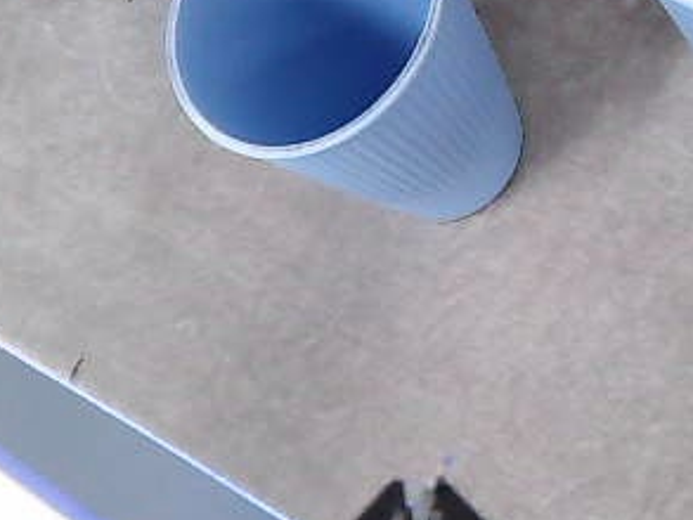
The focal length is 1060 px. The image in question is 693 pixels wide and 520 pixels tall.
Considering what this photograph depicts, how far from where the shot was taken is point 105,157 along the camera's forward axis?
1.471ft

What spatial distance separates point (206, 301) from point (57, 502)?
102 millimetres

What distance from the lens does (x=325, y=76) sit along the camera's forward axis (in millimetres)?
347

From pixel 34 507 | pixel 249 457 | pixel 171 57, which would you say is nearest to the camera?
pixel 171 57

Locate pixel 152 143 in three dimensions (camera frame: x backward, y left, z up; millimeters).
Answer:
(-439, 78, 47)

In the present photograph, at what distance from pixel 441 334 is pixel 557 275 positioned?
45mm

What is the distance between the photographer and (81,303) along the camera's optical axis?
43.4 cm

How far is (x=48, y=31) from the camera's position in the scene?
48.0cm

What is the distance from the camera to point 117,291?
428 mm

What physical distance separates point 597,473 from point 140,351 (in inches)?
7.23

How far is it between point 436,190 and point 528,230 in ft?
0.155

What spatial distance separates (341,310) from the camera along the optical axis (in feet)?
1.249

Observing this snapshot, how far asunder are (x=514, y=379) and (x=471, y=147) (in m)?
0.080

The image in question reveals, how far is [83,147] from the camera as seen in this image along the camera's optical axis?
45.5 centimetres

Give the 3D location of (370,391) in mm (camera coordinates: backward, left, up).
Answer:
(-368, -8, -46)

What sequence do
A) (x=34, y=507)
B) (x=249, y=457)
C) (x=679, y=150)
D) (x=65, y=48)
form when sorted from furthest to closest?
1. (x=65, y=48)
2. (x=34, y=507)
3. (x=249, y=457)
4. (x=679, y=150)

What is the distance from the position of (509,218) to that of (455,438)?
7.7 centimetres

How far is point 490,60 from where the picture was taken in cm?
31.7

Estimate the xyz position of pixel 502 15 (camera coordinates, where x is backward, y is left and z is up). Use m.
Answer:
(-0.381, -0.056, 0.087)

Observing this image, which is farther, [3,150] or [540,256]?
[3,150]

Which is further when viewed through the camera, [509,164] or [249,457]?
[249,457]

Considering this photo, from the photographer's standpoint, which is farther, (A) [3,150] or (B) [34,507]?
(A) [3,150]

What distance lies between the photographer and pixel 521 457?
33.8 centimetres
